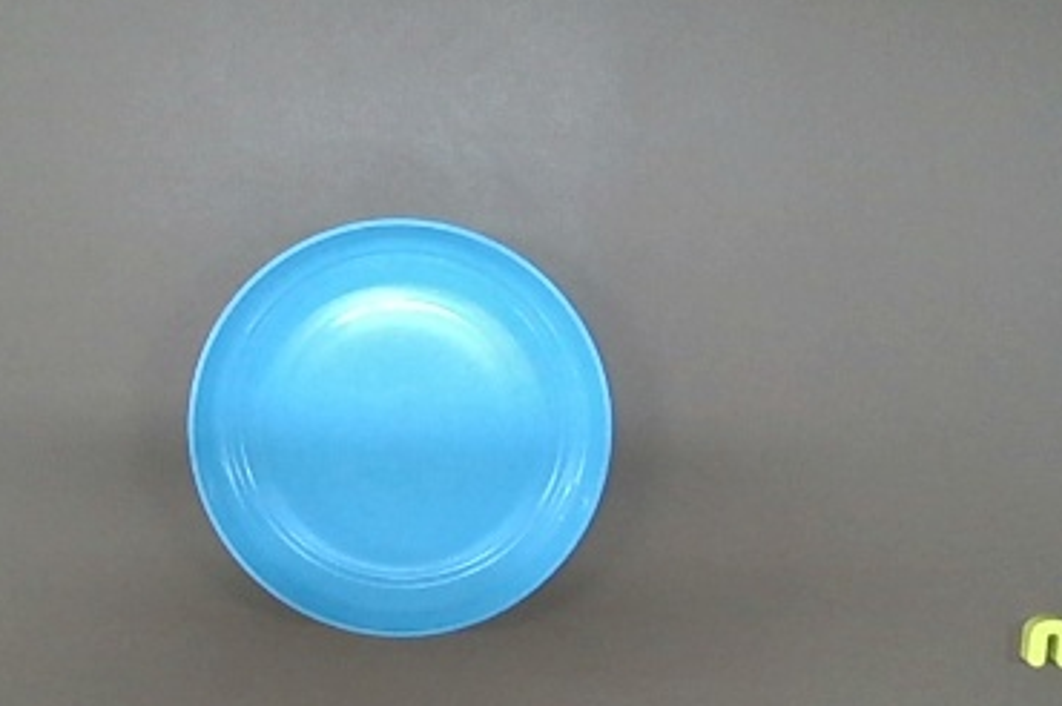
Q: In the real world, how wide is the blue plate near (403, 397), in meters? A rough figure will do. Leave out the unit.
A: 0.20
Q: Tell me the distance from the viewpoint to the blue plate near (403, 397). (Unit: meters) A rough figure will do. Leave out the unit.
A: 0.54
